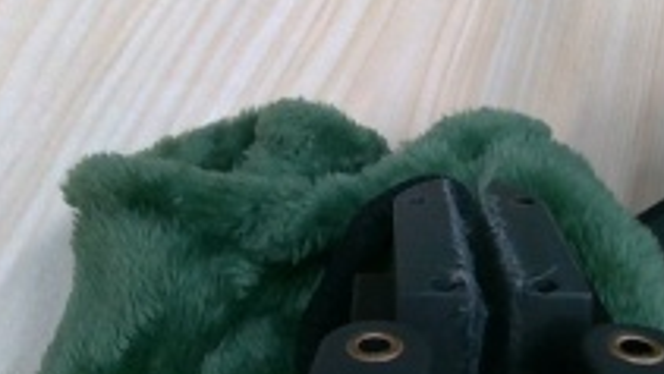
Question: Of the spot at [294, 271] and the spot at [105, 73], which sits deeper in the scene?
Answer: the spot at [105, 73]

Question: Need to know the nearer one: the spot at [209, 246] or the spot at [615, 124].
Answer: the spot at [209, 246]

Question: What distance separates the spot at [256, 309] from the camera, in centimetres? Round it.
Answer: roughly 13 cm

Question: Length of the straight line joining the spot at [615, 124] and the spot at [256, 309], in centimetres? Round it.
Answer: roughly 16 cm

